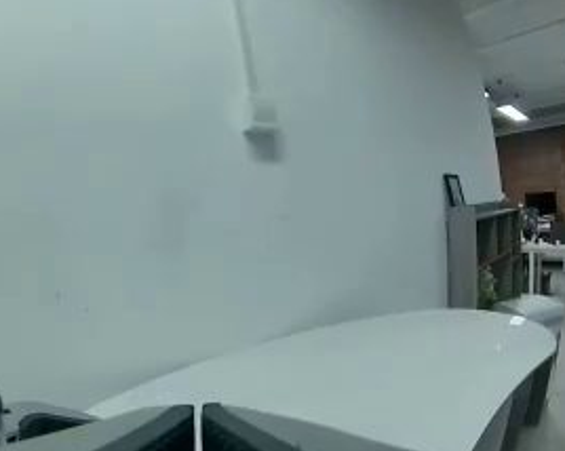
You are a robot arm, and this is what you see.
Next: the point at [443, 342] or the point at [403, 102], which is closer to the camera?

point at [443, 342]

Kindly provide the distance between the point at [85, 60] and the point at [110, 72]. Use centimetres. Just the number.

6.2

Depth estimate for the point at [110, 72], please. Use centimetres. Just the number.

58.8

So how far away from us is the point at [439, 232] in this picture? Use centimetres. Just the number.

143.3

